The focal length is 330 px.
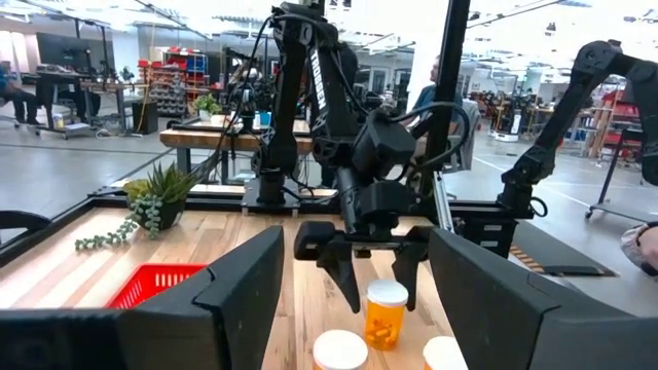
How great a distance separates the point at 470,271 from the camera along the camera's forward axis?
0.266 ft

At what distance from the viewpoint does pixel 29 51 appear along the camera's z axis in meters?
4.273

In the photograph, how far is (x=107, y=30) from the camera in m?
4.349

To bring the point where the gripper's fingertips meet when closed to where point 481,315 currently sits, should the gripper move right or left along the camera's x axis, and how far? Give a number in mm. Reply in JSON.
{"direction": "right", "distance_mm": 25}

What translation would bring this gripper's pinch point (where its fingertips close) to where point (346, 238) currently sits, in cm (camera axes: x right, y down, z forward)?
(0.8, 4.1, 28.9)

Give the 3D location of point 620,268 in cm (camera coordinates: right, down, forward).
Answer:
(233.7, 65.1, 266.3)

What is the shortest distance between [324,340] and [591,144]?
5.821 meters

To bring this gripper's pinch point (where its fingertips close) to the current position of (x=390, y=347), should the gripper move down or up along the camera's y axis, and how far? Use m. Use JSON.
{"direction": "down", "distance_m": 0.161}

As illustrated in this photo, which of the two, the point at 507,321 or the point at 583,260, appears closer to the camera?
the point at 507,321

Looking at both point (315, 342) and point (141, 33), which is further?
point (141, 33)

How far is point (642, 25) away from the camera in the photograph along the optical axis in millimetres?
4218

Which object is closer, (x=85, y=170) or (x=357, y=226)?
(x=357, y=226)

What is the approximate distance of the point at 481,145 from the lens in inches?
182.53

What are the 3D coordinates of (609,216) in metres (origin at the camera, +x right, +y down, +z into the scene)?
(3.216, 0.325, 3.813)

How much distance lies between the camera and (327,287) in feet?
1.581

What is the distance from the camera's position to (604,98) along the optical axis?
15.090 feet

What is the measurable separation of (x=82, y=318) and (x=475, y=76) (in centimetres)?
533.5

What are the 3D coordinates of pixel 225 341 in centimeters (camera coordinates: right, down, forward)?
(-2.0, 2.9, 6.2)

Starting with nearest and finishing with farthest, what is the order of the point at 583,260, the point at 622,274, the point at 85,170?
the point at 622,274
the point at 583,260
the point at 85,170

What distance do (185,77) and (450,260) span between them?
188.77 inches

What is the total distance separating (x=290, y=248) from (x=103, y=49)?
17.211ft

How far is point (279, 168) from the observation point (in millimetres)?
722

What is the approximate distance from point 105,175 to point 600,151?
6297 millimetres

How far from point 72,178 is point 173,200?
3418mm

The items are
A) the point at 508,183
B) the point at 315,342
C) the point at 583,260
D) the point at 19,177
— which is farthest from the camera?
the point at 19,177

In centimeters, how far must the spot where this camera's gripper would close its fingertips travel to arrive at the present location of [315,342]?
30.7

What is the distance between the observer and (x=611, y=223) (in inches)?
142.18
